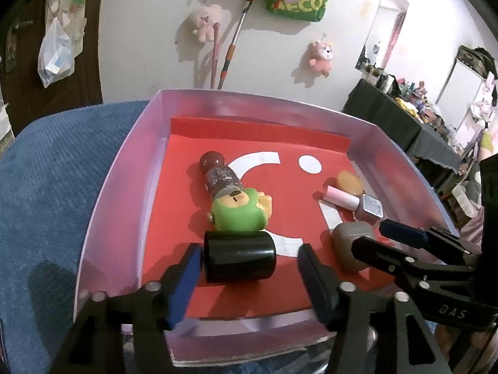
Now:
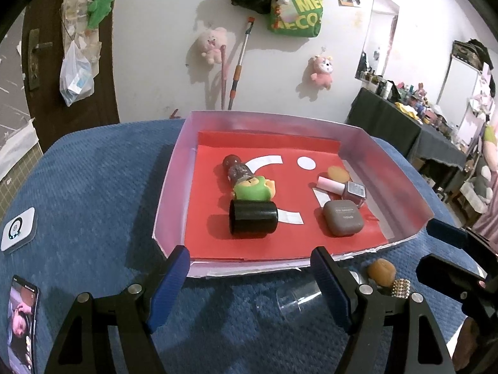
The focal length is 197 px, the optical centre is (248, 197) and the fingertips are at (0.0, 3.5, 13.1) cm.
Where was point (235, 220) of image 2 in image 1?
[212, 264]
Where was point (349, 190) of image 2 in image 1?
[365, 208]
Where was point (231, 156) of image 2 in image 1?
[211, 154]
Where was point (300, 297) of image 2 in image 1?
out of view
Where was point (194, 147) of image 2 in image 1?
[164, 136]
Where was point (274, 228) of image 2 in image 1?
[269, 272]
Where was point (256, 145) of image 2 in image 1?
[246, 137]
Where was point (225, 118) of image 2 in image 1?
[207, 99]
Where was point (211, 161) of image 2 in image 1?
[185, 157]
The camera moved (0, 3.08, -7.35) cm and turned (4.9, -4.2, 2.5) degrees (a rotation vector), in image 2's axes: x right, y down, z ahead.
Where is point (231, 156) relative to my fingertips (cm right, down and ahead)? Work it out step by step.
Match in image 1: (211, 154)
Lens distortion: small
Without the rotation = (211, 154) rotated by (-4.9, 4.2, -2.5) degrees = (225, 173)
Parallax in y = 173 - 156 = 17 px
Pixels from centre = 173 - 197 = -24 px
Depth = (focal length * move down - pixels from centre * move ahead) / parallax = (197 * 3.08 - (-24) * (-7.35)) / 17 = (606.76 - 176.4) / 17 = 430.36 / 17 = 25.3 cm
Right of the camera ≈ -2.3 cm
Down from the camera ≈ -5.4 cm
From the fingertips = (right, down, depth) - fingertips = (-2.3, -5.4, 25.3) - (0.0, 3.5, 13.1) = (-2.3, -8.9, 12.2) cm
Would closing now pinch that exact spot? no
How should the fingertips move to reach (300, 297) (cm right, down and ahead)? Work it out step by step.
Match in image 1: out of view, so can't triangulate
Depth by eye ≈ 14.2 cm
Right of the camera ≈ 4.2 cm
Down from the camera ≈ 8.2 cm
From the fingertips = (right, down, depth) - fingertips = (4.2, 8.2, 14.2) - (0.0, 3.5, 13.1) = (4.2, 4.7, 1.1) cm
Would closing now pinch that exact spot? no
